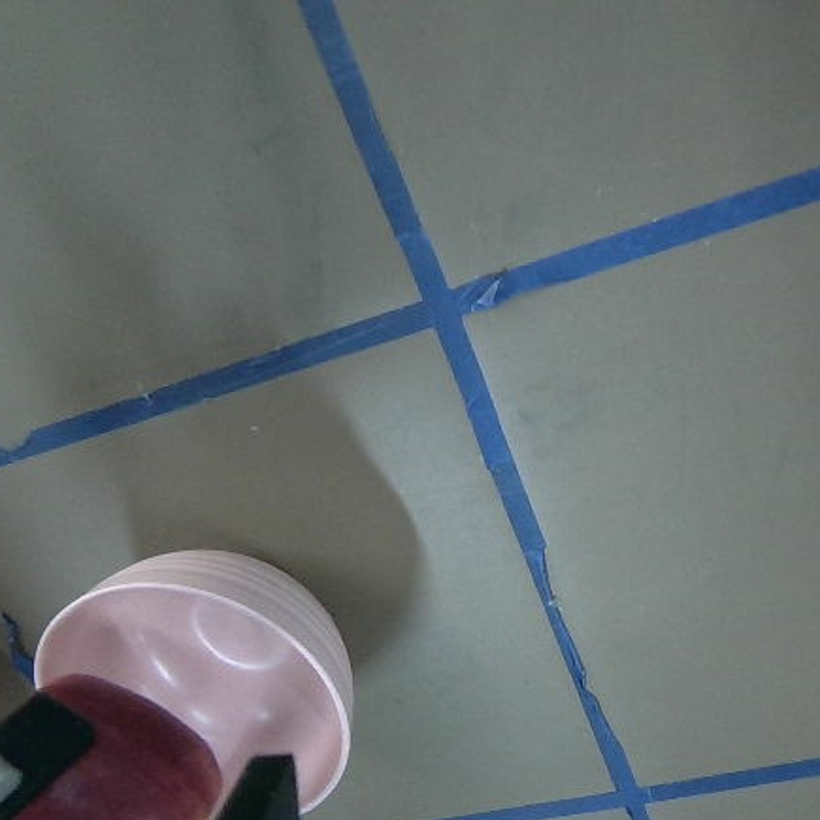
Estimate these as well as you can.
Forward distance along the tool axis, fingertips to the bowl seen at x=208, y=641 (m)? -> approx. 0.207 m
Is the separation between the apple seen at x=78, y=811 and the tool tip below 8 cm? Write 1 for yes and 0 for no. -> 0
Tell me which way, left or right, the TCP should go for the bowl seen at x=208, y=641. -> left
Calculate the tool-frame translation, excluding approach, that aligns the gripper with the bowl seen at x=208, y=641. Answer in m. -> 0.135 m to the left, 0.043 m down
